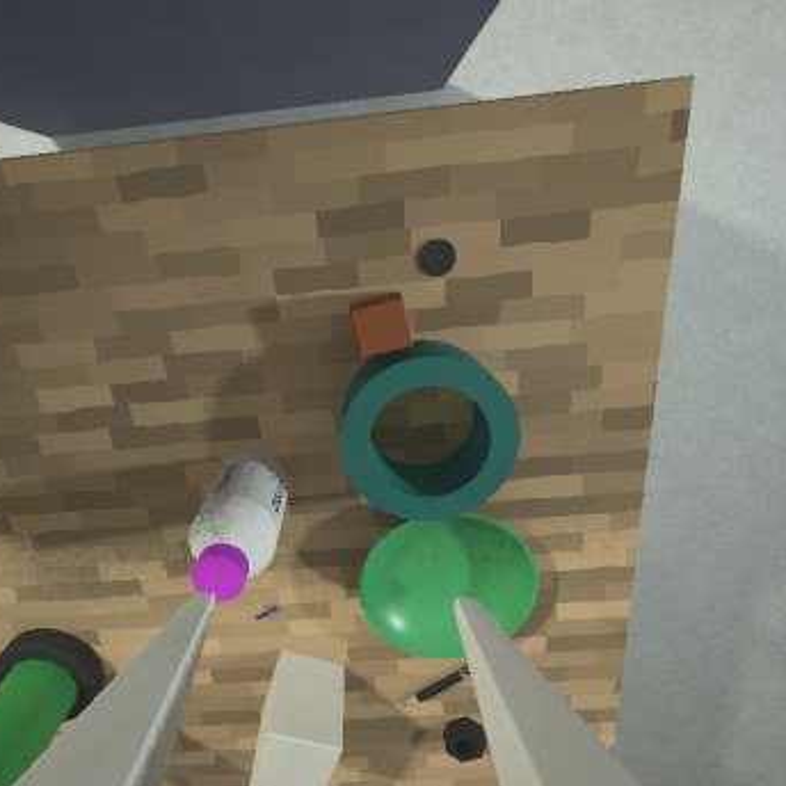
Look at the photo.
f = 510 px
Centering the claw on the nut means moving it 12 cm to the right and 34 cm down.
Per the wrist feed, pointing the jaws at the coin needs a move up.
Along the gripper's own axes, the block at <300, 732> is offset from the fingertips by 3 cm to the left, 25 cm down and 17 cm forward.
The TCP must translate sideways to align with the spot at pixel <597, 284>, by 17 cm to the right.
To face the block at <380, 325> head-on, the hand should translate 3 cm to the right and 4 cm up.
